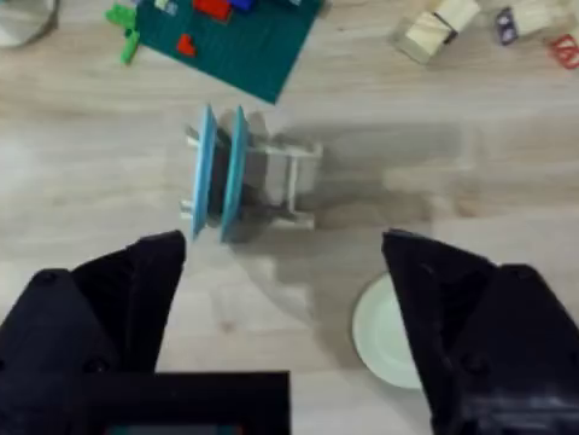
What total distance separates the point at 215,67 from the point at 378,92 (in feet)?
0.52

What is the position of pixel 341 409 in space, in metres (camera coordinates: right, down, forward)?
(0.051, 0.186, 0.433)

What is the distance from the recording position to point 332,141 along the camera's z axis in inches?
16.71

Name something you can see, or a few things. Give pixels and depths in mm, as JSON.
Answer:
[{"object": "dish rack", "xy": [281, 181], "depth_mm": 425}]

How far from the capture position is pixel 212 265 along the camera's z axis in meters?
0.43

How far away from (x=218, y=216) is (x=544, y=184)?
31.1 centimetres

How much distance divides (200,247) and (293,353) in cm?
13.7

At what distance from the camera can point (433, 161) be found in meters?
0.42

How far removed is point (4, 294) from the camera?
43.2 centimetres

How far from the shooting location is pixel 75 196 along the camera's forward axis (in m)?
0.43

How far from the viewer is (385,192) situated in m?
0.43

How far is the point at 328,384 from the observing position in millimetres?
433

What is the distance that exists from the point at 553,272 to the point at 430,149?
0.545 ft

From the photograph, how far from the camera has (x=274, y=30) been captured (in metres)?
0.42

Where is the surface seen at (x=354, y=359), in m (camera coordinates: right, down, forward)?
(0.062, 0.138, 0.432)
